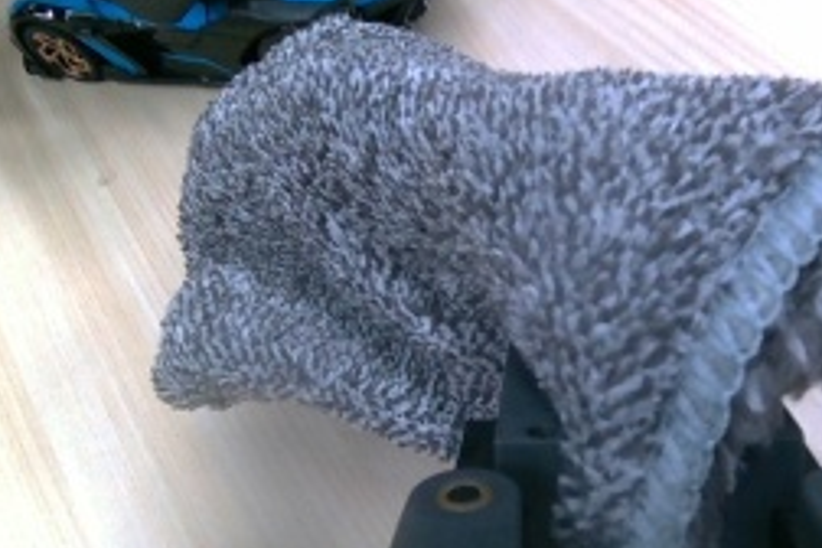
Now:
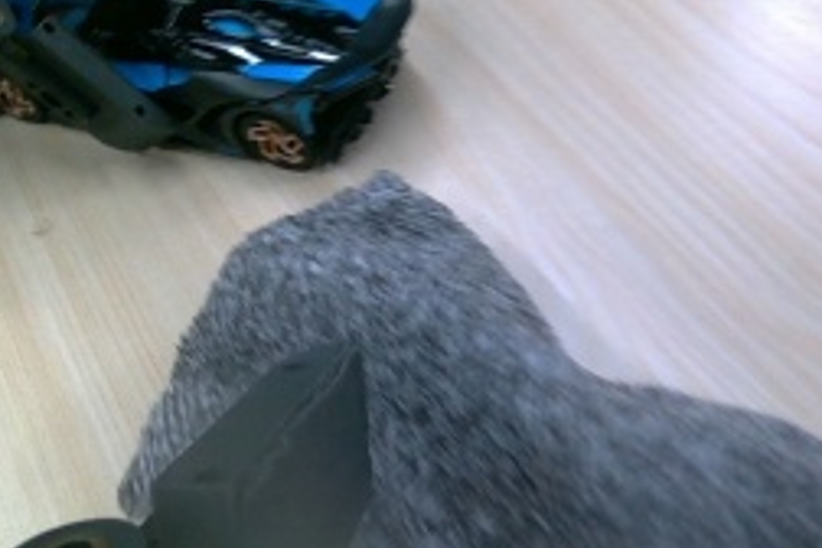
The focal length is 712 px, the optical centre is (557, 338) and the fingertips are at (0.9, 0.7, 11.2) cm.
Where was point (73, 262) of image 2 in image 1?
[137, 205]
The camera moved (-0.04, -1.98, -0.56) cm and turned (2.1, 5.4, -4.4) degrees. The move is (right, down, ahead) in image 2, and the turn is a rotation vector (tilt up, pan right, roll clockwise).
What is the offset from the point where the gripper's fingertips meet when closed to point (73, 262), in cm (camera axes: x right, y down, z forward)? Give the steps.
In image 1: (137, 205)
Lens distortion: small
Corrected for the turn = (137, 205) rotated by (-2.1, -5.4, 4.4) degrees = (56, 188)
Disparity in y = 188 - 262 = -74 px
Pixels from centre = 188 - 338 = -150 px
Depth = (focal length × move down - pixels from centre × move ahead) / disparity = (712 × (-1.98) - (-150) × (-0.56)) / (-74) = (-1409.76 - 84) / (-74) = -1493.76 / (-74) = 20.2 cm
Right of the camera = (x - centre x) × depth / focal length = (73 - 557) × 20.2 / 712 = -13.7 cm
Down from the camera = (y - centre y) × depth / focal length = (262 - 338) × 20.2 / 712 = -2.2 cm
Offset = (right, down, depth) - fingertips = (-13.7, -2.2, 20.2) - (0.9, 0.7, 11.2) = (-14.6, -2.9, 9.0) cm
Between the fingers? no
